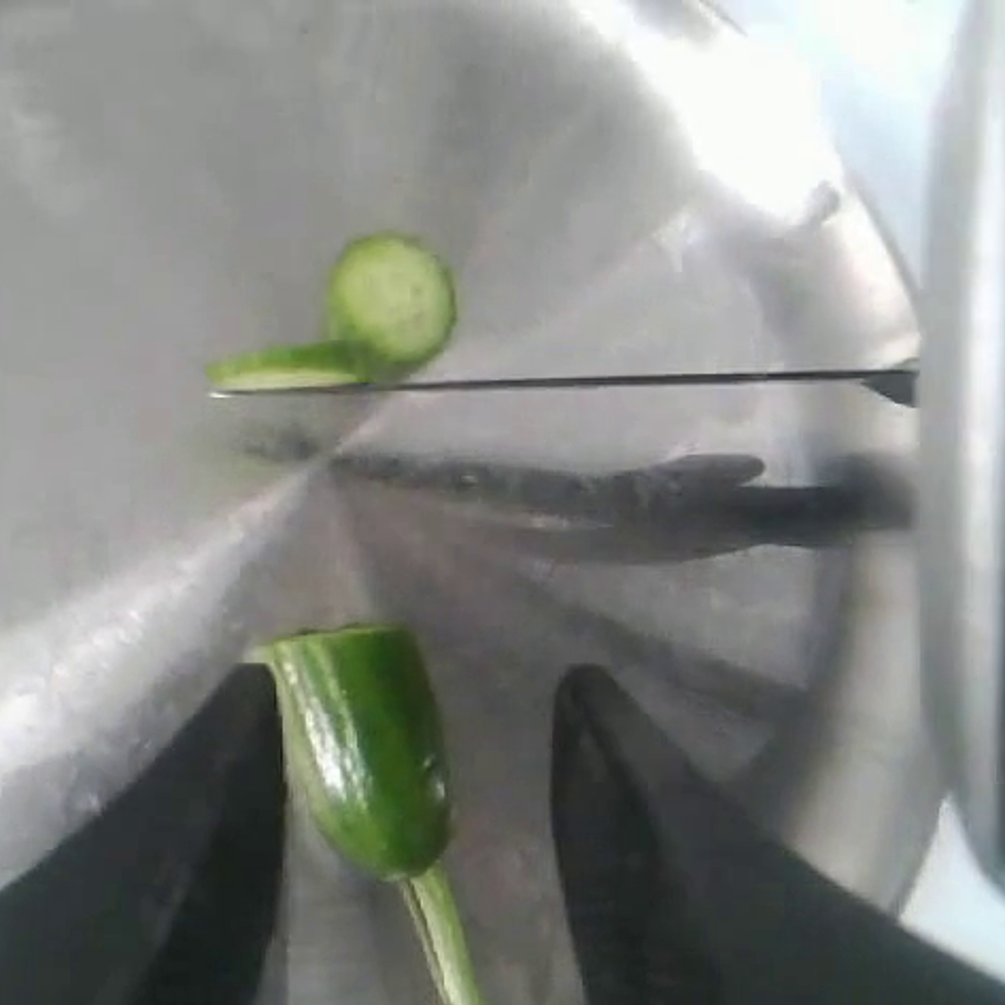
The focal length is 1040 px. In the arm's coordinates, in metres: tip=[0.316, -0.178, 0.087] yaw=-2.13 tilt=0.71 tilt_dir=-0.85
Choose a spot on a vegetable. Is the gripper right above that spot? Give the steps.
Vegetable: at (355, 695)
Spot straight below the gripper: (354, 755)
Offset right in the picture ≈ 0.001 m
Offset up in the picture ≈ 0.009 m
Picture right, in the arm's axes = (cos(yaw), sin(yaw)) = (cos(-2.13), sin(-2.13)) = (-0.531, -0.848)
Picture up, in the arm's axes = (-sin(yaw), cos(yaw)) = (0.848, -0.531)
Move = offset right · picture right + offset up · picture up = 0.001 · (-0.531, -0.848) + 0.009 · (0.848, -0.531) = (0.007, -0.006) m
Goal = tip + move = (0.316, -0.178) + (0.007, -0.006) = (0.323, -0.184) m
Distance to move = √(0.007² + (-0.006)²) = 0.009 m
Lined up (within 0.02 m)? 0.009 < 0.02, so yes
